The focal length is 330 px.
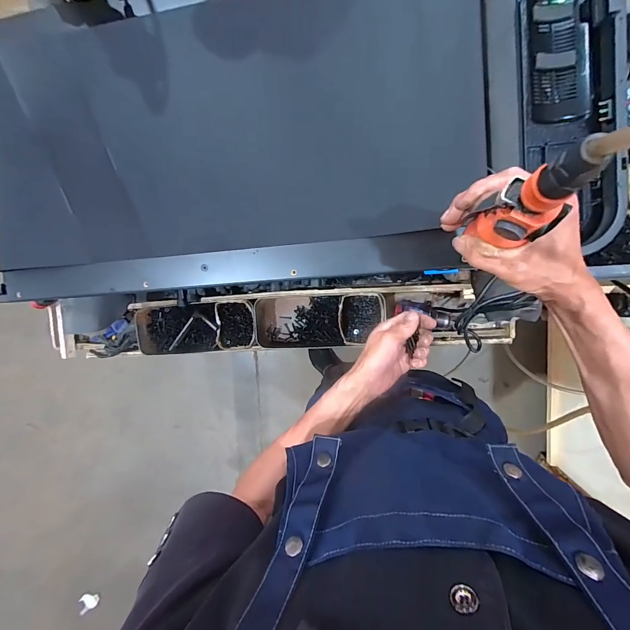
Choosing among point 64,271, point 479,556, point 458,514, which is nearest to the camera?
point 479,556

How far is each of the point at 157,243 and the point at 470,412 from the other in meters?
0.565

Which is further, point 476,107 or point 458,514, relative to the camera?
point 476,107

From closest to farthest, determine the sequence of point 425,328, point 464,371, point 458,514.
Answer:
point 458,514, point 425,328, point 464,371

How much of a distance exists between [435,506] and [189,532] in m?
0.228

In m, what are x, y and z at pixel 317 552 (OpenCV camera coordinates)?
(0.002, 0.180, 0.249)

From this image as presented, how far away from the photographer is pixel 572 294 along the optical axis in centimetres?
30.0

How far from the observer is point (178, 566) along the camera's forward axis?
27.9 cm

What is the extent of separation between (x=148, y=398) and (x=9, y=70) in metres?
1.708

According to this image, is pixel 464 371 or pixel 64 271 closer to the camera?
pixel 64 271

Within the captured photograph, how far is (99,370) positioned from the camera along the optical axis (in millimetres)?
1703

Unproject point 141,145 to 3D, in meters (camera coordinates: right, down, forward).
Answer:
(-0.293, -0.285, 0.553)

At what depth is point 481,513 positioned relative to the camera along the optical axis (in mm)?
247

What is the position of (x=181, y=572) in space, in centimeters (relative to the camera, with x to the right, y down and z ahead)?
(-11.0, 21.2, 27.0)

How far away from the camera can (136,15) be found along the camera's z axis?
0.529 m

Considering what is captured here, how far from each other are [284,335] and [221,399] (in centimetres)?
84.5

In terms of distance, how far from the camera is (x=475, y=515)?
0.802 feet

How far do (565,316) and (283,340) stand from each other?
2.128ft

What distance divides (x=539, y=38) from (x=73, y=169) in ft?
2.526

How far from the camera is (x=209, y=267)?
1.827 feet

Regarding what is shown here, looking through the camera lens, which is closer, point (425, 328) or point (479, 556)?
point (479, 556)

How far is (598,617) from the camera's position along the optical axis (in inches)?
7.16

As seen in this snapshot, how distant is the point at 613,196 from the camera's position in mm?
467
